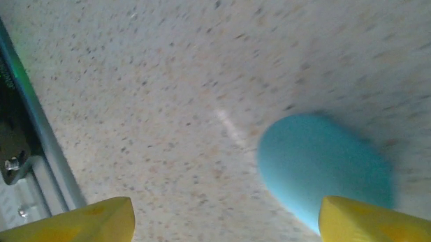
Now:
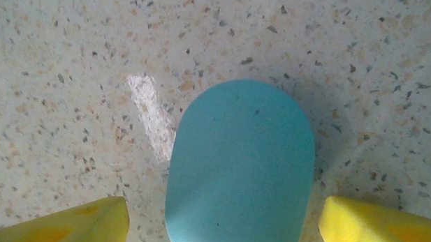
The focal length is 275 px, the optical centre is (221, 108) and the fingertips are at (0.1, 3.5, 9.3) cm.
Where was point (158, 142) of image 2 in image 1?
[244, 175]
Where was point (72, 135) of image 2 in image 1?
[187, 181]
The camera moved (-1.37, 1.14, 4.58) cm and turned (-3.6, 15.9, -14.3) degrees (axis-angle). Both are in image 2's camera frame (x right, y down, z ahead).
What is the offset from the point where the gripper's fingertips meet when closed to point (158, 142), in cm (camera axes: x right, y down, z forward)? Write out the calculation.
Match in image 1: (244, 175)
Lens distortion: small
Corrected for the turn = (244, 175) rotated by (3.6, -15.9, 14.3) degrees = (152, 152)
Shift in y = 152 - 142 = 10 px
Pixels from centre = 152 - 108 = 44 px
Depth = (focal length * move down - pixels from centre * move ahead) / shift = (275 * 1.14 - 44 * 4.58) / 10 = (313.5 - 201.52) / 10 = 111.98 / 10 = 11.2 cm
Right of the camera = (x - centre x) * depth / focal length = (158 - 221) * 11.2 / 275 = -2.6 cm
Down from the camera = (y - centre y) * depth / focal length = (142 - 108) * 11.2 / 275 = 1.4 cm
From the fingertips = (right, down, depth) - fingertips = (-2.6, 1.4, 11.2) - (0.1, 3.5, 9.3) = (-2.7, -2.1, 1.9) cm
Would the fingertips close on that exact spot? no
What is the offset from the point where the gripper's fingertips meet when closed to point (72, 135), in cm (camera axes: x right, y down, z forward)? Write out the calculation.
Match in image 1: (187, 181)
Lens distortion: small
Corrected for the turn = (187, 181) rotated by (3.6, -15.9, 14.3) degrees = (90, 147)
Shift in x = 90 - 72 = 18 px
Pixels from centre = 90 - 221 = -131 px
Depth = (focal length * move right - pixels from centre * move ahead) / shift = (275 * (-1.37) - (-131) * 4.58) / 18 = (-376.75 - (-599.98)) / 18 = 223.23 / 18 = 12.4 cm
Right of the camera = (x - centre x) * depth / focal length = (72 - 221) * 12.4 / 275 = -6.7 cm
Down from the camera = (y - centre y) * depth / focal length = (135 - 108) * 12.4 / 275 = 1.2 cm
From the fingertips = (right, down, depth) - fingertips = (-6.7, 1.2, 12.4) - (0.1, 3.5, 9.3) = (-6.8, -2.3, 3.1) cm
Would the fingertips close on that exact spot? no
